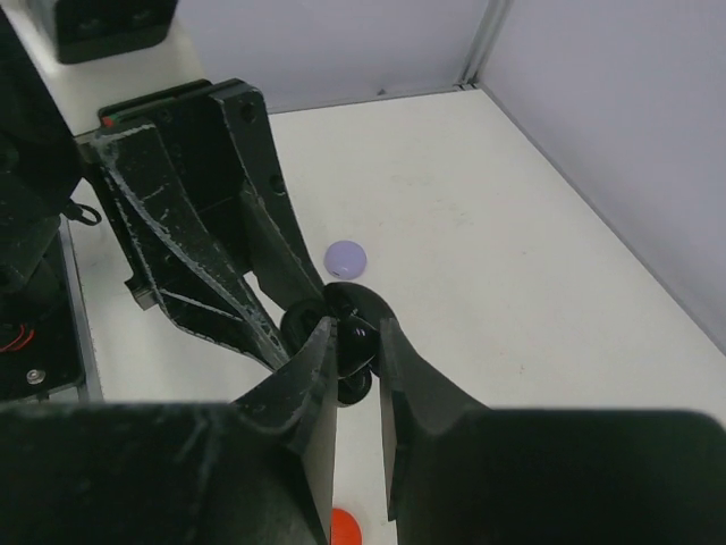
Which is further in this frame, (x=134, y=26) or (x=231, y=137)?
(x=231, y=137)

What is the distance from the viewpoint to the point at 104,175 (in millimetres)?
167

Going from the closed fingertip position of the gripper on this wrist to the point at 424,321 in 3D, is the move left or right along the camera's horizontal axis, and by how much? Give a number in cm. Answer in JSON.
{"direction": "right", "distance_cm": 7.1}

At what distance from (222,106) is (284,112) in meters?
0.534

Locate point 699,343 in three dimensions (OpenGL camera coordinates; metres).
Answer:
(0.445, -0.090, -0.581)

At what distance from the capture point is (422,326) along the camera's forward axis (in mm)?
506

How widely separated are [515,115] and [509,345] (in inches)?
19.41

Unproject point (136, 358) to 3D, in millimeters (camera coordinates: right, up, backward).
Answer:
(-218, -79, -420)

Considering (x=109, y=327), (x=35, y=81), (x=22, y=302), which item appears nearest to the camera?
(x=35, y=81)

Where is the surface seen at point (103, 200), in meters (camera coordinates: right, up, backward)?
(-0.112, 0.032, -0.188)

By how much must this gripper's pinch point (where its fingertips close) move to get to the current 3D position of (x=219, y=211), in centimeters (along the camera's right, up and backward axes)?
(-6.8, 4.8, -6.0)

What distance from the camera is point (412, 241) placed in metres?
0.577

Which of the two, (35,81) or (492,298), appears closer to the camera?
(35,81)

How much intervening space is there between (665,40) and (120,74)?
0.670 meters

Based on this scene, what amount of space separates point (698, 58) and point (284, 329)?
645 millimetres

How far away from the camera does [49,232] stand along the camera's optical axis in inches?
13.95

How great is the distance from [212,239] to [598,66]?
0.694m

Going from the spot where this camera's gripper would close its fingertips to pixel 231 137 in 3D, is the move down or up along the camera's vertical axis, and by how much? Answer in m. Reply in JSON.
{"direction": "up", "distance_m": 0.075}

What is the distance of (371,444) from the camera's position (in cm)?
42.0

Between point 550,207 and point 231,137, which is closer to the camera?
point 231,137

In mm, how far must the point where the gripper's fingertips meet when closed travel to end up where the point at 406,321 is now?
361

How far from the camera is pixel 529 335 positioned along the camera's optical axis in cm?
53.1

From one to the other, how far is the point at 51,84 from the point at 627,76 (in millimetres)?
705

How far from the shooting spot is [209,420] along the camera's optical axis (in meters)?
0.033

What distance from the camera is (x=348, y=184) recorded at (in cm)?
61.1

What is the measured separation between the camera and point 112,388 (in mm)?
400

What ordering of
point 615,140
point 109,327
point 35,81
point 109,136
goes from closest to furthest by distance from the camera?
point 109,136 → point 35,81 → point 109,327 → point 615,140
